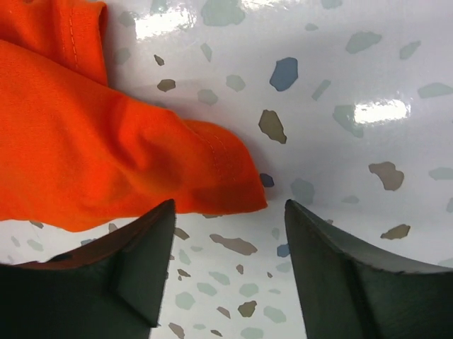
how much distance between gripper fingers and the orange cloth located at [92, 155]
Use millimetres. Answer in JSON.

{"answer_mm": 75}

